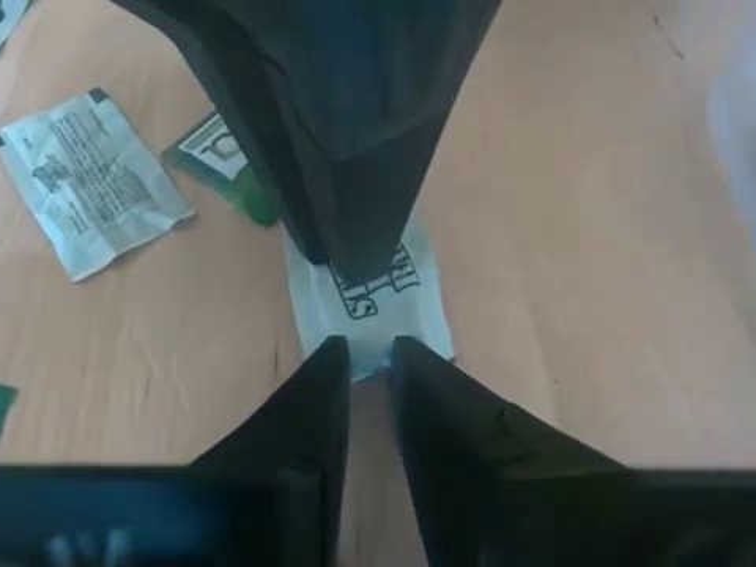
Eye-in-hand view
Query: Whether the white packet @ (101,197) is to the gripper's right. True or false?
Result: False
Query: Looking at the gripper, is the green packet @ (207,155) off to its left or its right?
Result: Going by the photo, left.
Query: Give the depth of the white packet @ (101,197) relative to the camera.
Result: Somewhere near 13.5 cm.
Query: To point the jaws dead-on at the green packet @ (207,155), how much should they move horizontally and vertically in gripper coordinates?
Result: Move the gripper 4.4 cm left and 4.0 cm up.
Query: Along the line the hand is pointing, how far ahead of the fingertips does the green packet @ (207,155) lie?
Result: Still 4.6 cm.
